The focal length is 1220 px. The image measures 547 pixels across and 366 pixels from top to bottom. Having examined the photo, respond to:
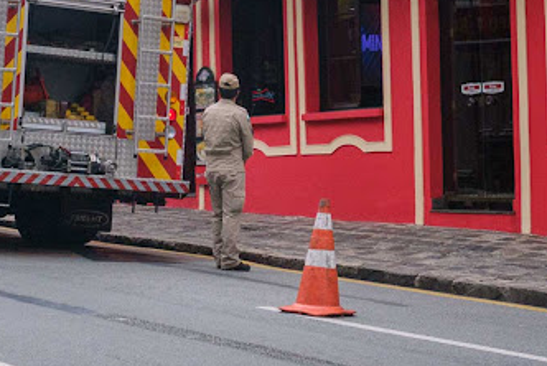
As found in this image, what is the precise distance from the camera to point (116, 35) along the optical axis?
13.1 metres

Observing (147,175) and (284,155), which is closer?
(147,175)

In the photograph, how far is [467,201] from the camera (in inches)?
599

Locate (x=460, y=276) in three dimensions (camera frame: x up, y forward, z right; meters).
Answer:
(-0.82, 10.93, 1.64)

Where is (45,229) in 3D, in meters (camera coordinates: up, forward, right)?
(-0.56, 14.39, -2.72)

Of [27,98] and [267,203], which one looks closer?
[27,98]

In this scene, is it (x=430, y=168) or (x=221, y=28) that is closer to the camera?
(x=430, y=168)

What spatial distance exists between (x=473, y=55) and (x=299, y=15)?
3.02 meters

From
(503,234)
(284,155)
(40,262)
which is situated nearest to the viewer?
(40,262)

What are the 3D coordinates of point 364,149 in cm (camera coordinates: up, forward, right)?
(45, 1612, 120)

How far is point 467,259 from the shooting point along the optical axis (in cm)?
1212

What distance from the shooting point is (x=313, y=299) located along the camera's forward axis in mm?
8886

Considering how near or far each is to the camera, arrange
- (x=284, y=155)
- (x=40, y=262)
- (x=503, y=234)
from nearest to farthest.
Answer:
(x=40, y=262) < (x=503, y=234) < (x=284, y=155)

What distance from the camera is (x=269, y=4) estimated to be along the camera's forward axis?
18.2m

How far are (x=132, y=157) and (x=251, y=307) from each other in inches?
174

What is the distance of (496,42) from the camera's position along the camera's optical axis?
1486cm

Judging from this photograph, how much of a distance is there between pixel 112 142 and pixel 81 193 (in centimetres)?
65

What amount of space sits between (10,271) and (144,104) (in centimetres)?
301

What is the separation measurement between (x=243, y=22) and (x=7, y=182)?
24.1 ft

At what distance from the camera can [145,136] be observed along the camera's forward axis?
13.3 metres

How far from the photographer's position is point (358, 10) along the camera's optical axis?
54.4 ft

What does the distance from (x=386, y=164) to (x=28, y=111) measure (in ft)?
16.9

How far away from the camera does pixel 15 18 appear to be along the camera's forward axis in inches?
484
